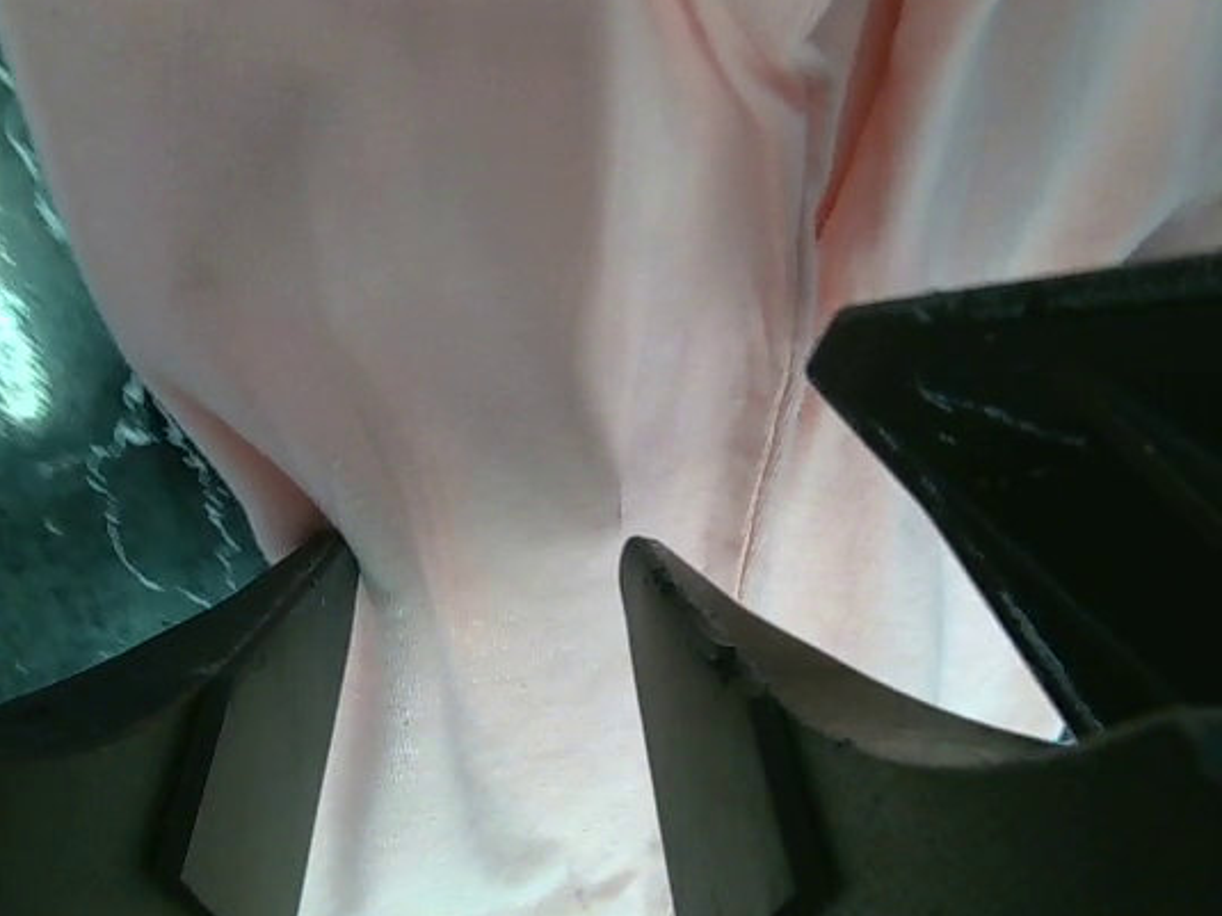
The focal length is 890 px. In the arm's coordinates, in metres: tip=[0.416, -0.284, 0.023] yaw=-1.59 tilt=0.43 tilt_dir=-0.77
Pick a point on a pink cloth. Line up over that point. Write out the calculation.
Pink cloth: at (478, 193)
Going straight down, the gripper lands at: (477, 537)
Offset right in the picture ≈ 0.000 m
Offset up in the picture ≈ 0.059 m
Picture right, in the arm's axes = (cos(yaw), sin(yaw)) = (cos(-1.59), sin(-1.59)) = (-0.019, -1.000)
Picture up, in the arm's axes = (-sin(yaw), cos(yaw)) = (1.000, -0.019)
Move = offset right × picture right + offset up × picture up = 0.000 × (-0.019, -1.000) + 0.059 × (1.000, -0.019) = (0.059, -0.001) m
Goal = tip + move = (0.416, -0.284) + (0.059, -0.001) = (0.475, -0.285) m
Distance to move = √(0.059² + (-0.001)²) = 0.059 m
Already lined up (within 0.02 m)? 0.059 ≥ 0.02, so no
